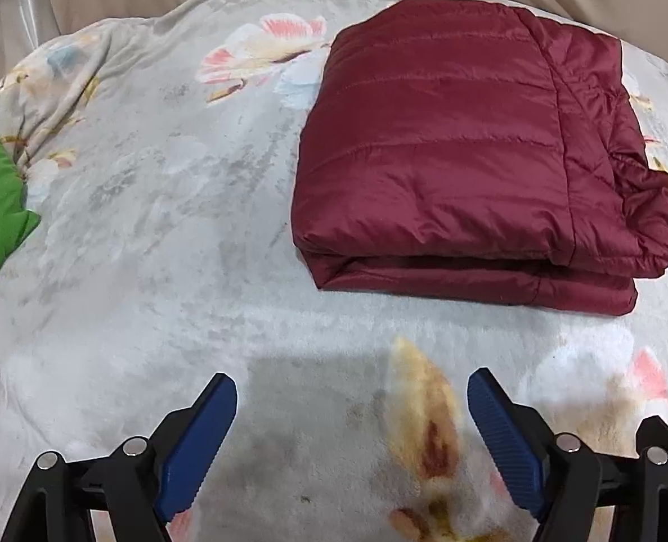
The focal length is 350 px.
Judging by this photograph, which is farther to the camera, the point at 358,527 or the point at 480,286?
the point at 480,286

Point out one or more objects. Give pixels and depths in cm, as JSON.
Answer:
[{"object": "floral blanket", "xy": [154, 263], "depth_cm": 24.8}]

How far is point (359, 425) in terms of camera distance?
6.75 inches

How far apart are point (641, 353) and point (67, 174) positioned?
62.7 cm

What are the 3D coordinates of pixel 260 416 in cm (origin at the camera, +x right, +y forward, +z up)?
(-4.2, 17.9, -8.1)

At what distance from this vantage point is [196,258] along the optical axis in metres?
0.246

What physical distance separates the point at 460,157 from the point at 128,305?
245 millimetres

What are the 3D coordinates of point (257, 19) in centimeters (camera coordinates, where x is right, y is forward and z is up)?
(-12.5, 43.2, 39.5)

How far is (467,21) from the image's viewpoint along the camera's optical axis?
0.199 meters

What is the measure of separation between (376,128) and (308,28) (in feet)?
1.288

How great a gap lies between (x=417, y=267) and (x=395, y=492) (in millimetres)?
123

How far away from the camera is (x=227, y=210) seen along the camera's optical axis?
270 millimetres

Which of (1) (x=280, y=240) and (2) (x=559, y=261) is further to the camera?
(1) (x=280, y=240)

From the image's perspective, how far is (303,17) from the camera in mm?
440

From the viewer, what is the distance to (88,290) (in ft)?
0.795

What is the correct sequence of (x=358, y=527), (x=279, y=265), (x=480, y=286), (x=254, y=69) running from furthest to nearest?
(x=254, y=69)
(x=279, y=265)
(x=480, y=286)
(x=358, y=527)

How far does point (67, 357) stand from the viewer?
8.20 inches

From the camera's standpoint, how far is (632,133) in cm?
15.1
